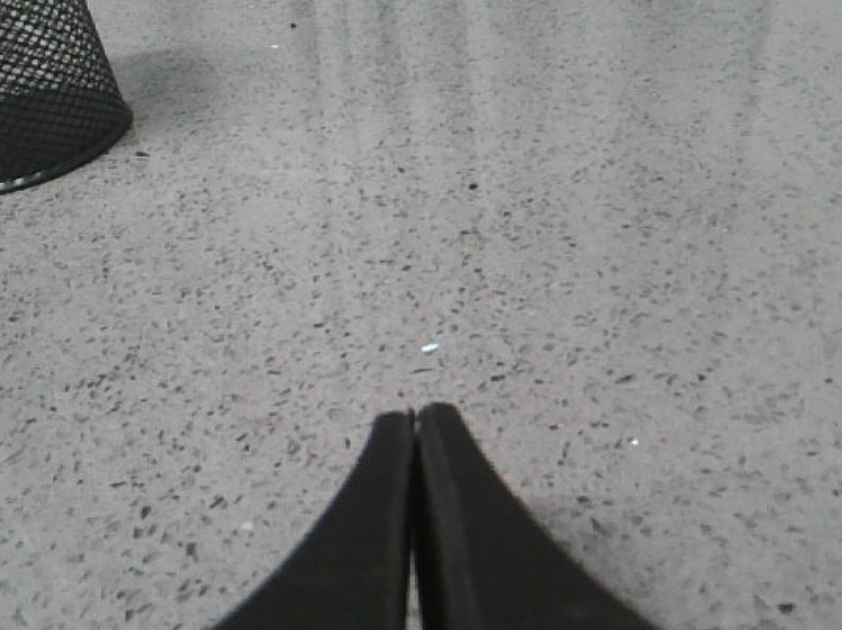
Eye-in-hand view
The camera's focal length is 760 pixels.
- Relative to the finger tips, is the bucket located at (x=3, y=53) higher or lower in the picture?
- In the picture, the bucket located at (x=3, y=53) appears higher than the finger tips.
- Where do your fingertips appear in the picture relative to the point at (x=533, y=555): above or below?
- In the picture, the fingertips are above the point at (x=533, y=555).
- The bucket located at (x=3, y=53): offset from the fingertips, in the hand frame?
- In gripper coordinates, the offset from the fingertips to the bucket located at (x=3, y=53) is 14.1cm left, 4.3cm up and 17.5cm forward.
